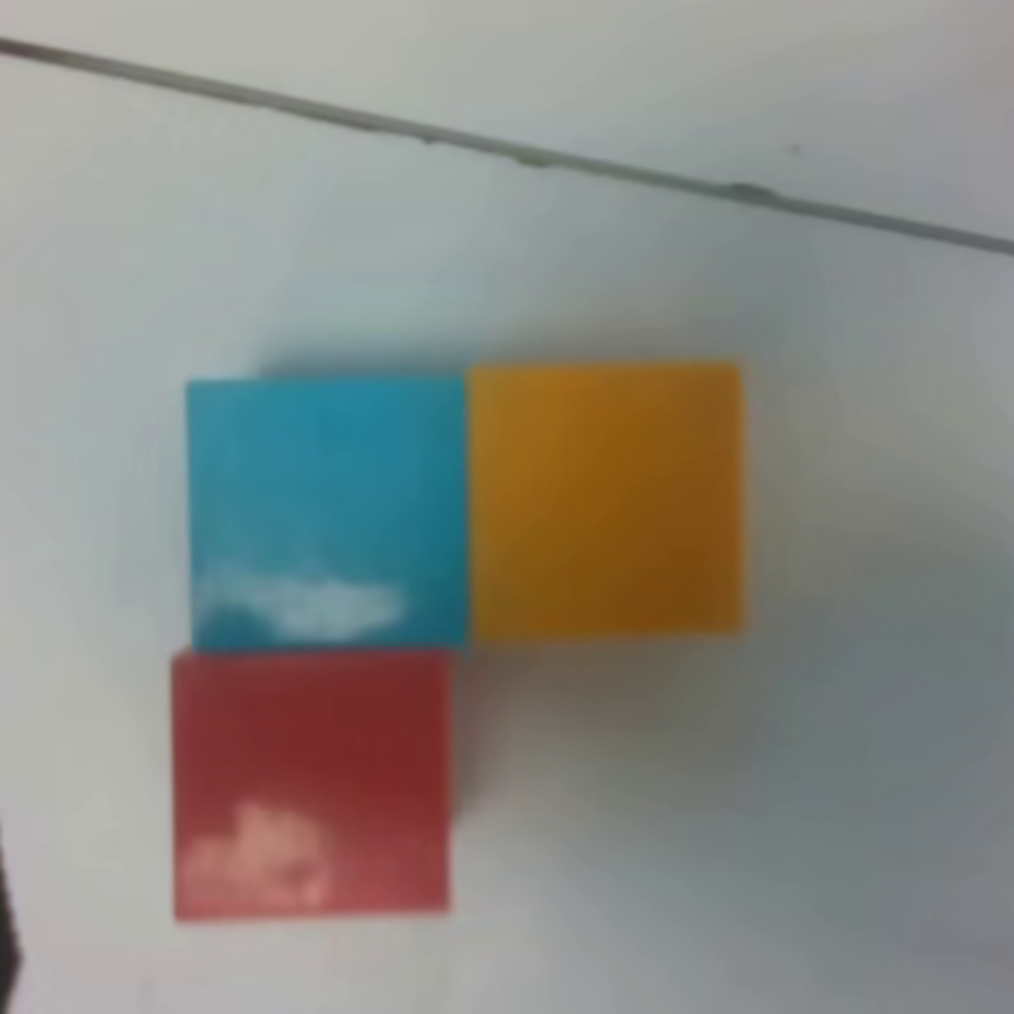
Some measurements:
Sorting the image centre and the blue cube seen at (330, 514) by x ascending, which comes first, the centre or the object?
The object
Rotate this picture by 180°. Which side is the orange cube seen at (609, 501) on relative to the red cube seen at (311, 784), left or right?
Left
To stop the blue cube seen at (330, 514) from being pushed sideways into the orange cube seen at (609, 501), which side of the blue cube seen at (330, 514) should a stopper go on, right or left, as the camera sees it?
Right
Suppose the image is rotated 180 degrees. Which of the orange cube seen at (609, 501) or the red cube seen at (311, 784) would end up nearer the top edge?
The red cube
